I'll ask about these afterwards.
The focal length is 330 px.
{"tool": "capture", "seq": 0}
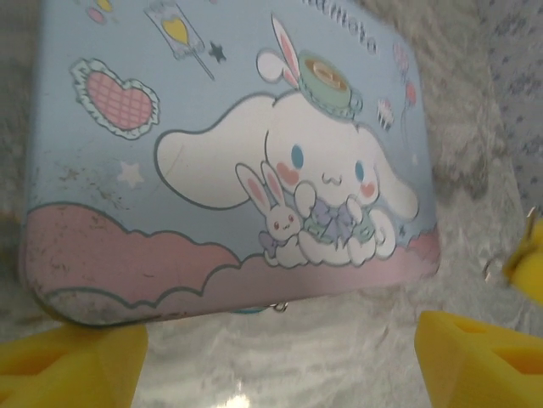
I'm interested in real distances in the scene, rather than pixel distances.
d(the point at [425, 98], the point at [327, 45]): 29.1 cm
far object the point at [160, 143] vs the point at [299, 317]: the point at [299, 317]
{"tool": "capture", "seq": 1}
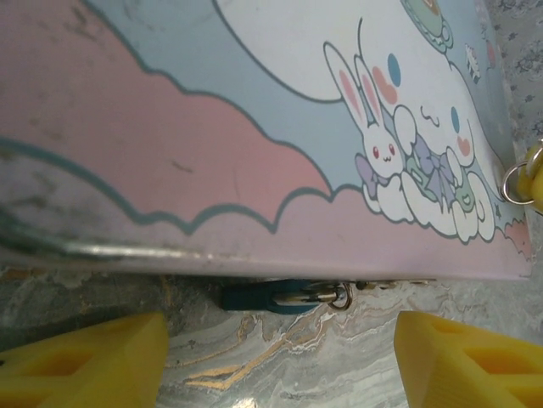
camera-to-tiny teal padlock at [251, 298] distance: 10.7 cm
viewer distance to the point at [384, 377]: 17.4 cm
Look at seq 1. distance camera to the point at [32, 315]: 8.3 cm
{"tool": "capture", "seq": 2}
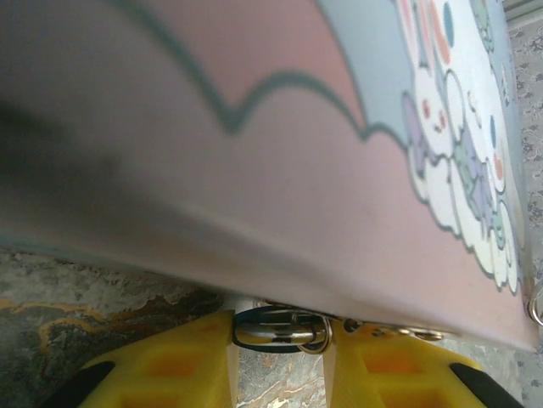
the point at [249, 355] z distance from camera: 11.1 cm
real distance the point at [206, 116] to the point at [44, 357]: 7.1 cm
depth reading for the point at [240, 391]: 10.7 cm
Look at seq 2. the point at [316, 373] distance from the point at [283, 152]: 12.9 cm
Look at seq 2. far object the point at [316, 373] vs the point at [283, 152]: the point at [316, 373]
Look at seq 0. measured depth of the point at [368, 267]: 12.8 cm
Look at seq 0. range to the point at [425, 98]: 37.6 cm
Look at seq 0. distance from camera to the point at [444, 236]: 34.8 cm
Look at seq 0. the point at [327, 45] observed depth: 13.3 cm
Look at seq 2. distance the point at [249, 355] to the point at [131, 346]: 5.1 cm
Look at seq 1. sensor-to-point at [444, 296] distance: 23.9 cm
